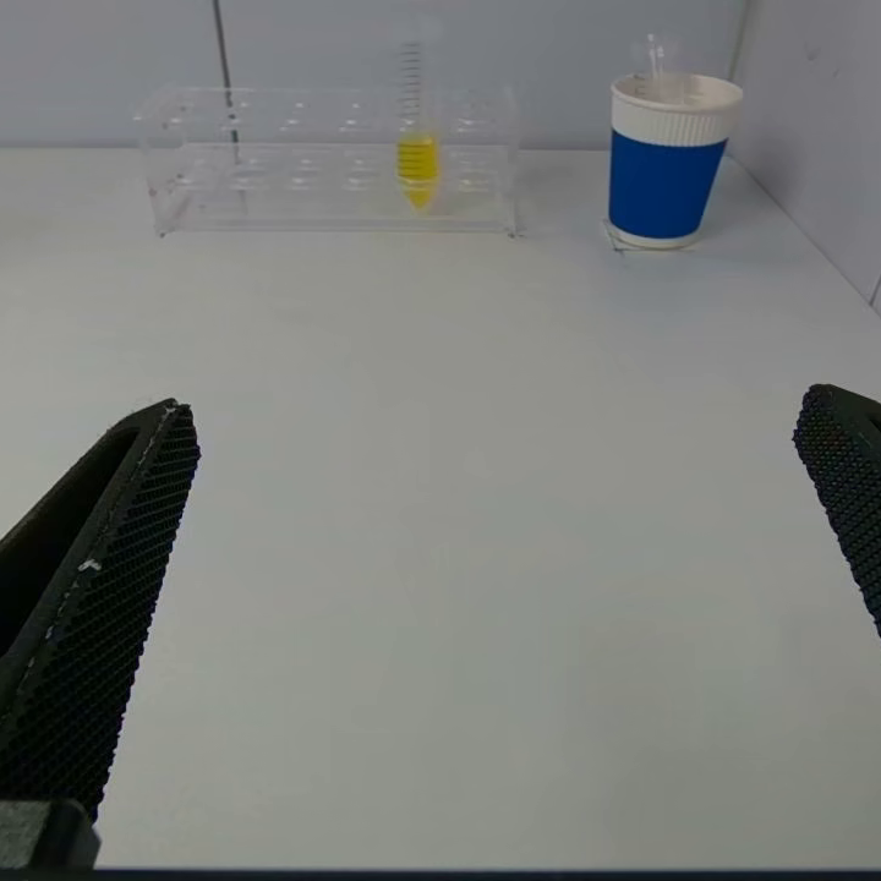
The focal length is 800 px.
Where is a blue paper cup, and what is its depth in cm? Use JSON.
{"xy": [671, 132], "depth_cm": 45.0}
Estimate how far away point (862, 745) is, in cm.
23.5
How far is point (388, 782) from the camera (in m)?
0.225
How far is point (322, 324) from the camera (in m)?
0.428
